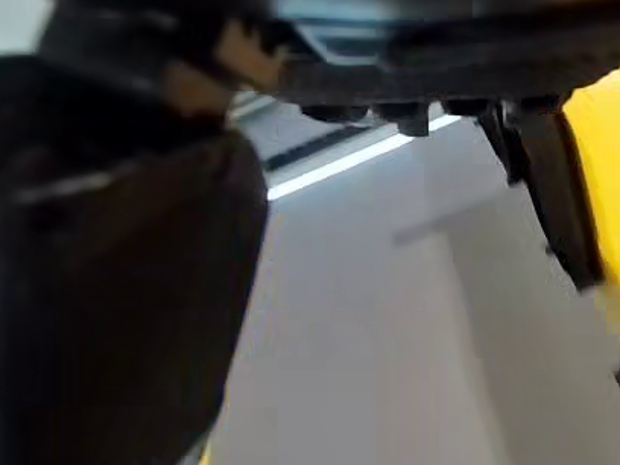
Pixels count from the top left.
> I'm wondering how far point (575, 151) is from point (201, 444). (Unit: cm)
The Euclidean distance from point (201, 444) to point (575, 151) measures 42.7 cm.
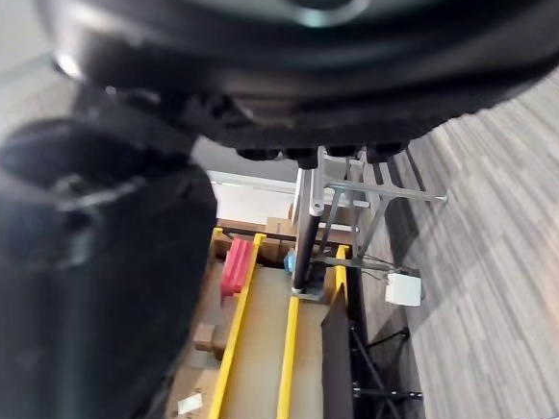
> I'm wondering how far point (241, 122) is from point (486, 344). (Unit: cm)
The Euclidean distance from point (486, 344) to point (241, 122) measures 142.3 cm.
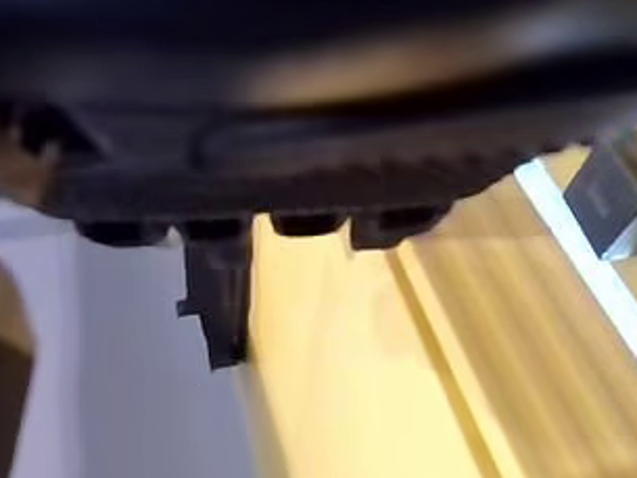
> I'm wondering how far point (422, 383) is from point (305, 362). (Unit: cm)
The Euclidean distance from point (305, 362) to point (422, 383) measures 13.8 cm.
